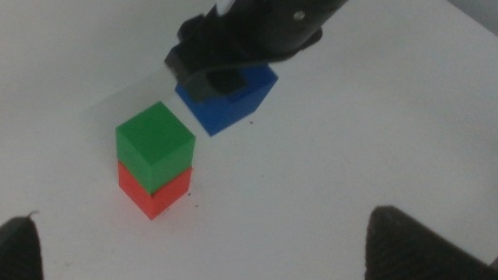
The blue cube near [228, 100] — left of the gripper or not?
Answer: No.
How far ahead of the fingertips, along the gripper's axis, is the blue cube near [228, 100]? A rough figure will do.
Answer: 26 cm.
